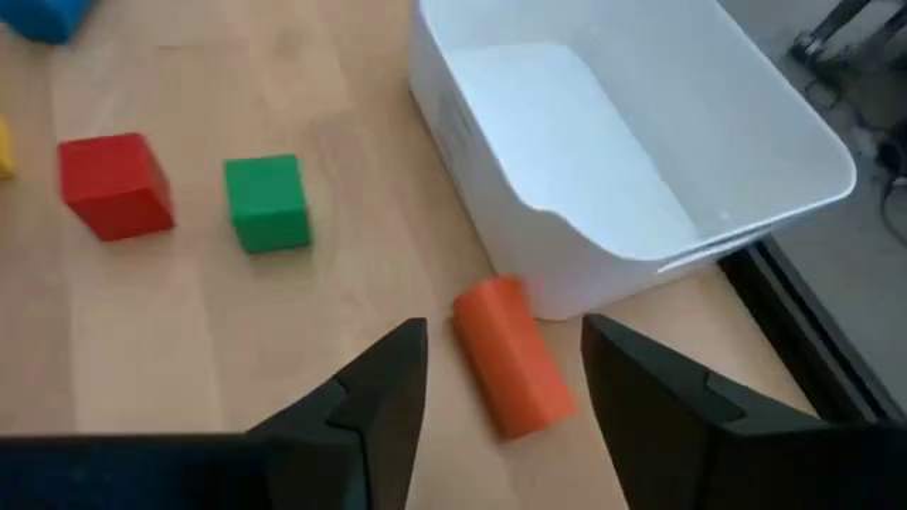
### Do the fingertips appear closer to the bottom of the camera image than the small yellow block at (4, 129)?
yes

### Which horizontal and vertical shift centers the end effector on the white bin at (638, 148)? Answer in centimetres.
right: 10.0 cm / up: 2.1 cm

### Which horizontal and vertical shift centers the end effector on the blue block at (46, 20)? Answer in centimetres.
left: 20.8 cm / up: 8.6 cm

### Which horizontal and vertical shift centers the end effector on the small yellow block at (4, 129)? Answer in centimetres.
left: 21.0 cm / up: 3.8 cm

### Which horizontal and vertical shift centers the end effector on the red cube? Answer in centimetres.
left: 14.0 cm / up: 2.1 cm

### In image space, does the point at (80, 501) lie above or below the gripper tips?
below

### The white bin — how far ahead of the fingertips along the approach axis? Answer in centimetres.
approximately 18.6 cm

